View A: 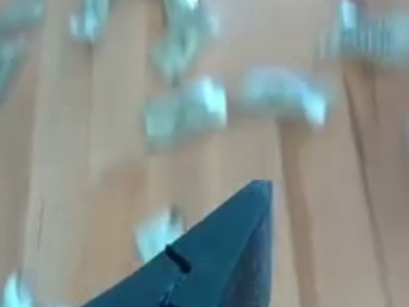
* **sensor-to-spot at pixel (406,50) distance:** 30cm
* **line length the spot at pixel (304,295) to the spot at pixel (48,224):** 18cm
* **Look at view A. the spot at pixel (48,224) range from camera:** 38cm
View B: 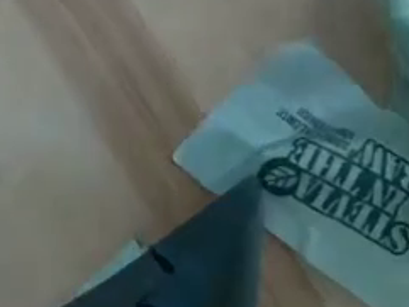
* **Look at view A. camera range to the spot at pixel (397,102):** 29cm
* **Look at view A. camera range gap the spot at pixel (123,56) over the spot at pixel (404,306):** 14cm
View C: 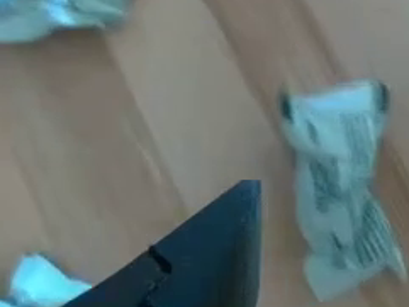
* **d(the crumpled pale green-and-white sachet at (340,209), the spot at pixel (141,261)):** 7cm
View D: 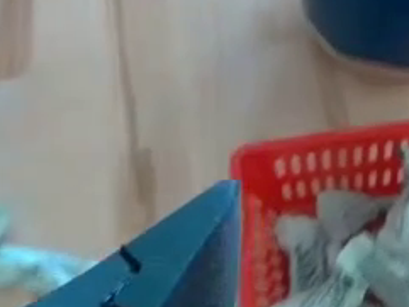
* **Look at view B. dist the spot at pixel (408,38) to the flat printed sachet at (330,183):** 3cm
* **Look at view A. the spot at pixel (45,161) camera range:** 40cm
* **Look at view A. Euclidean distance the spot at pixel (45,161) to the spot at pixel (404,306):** 25cm
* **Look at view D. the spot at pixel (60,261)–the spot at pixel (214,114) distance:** 11cm
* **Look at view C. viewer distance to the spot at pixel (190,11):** 15cm
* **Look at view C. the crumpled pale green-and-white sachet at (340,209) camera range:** 13cm
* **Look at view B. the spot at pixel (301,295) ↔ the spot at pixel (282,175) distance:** 3cm
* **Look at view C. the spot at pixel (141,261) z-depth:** 7cm
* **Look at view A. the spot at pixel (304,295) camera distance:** 28cm
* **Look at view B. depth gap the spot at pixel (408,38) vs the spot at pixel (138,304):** 3cm
